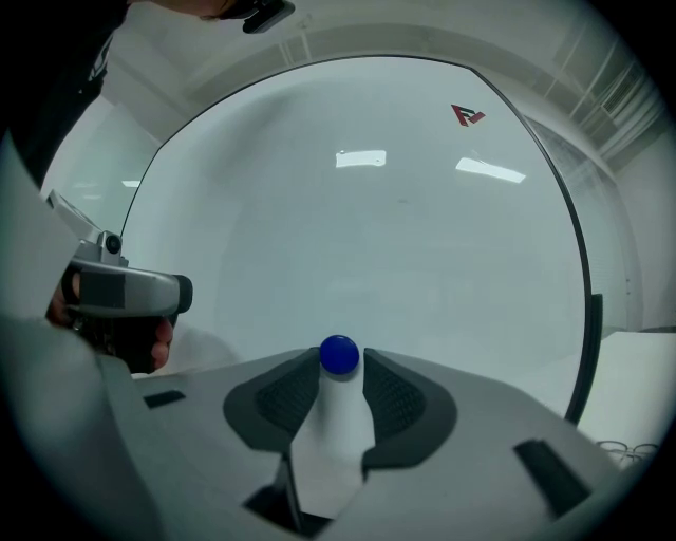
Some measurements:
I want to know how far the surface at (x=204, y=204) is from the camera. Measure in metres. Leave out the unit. 0.186
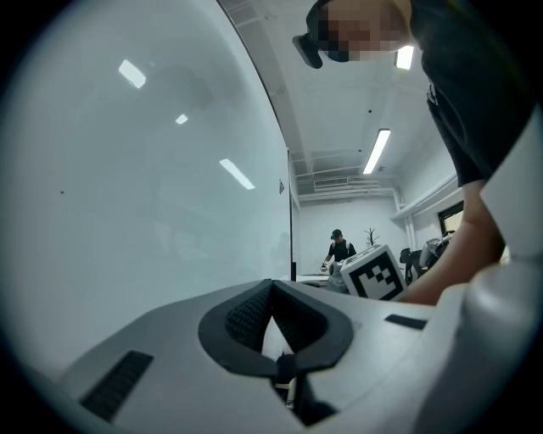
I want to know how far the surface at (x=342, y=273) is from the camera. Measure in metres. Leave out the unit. 0.124
